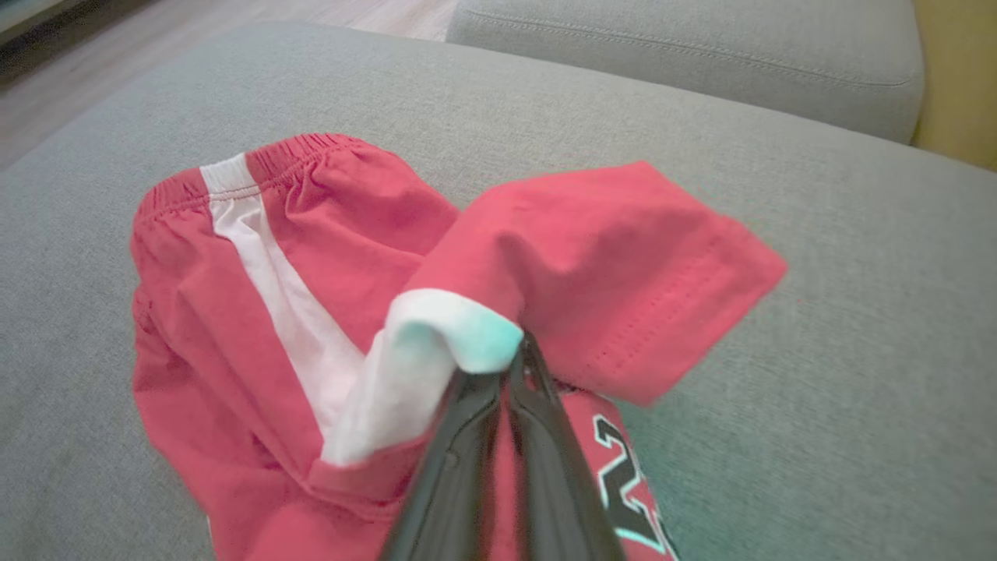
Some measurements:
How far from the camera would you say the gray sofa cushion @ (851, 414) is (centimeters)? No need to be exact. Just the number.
15

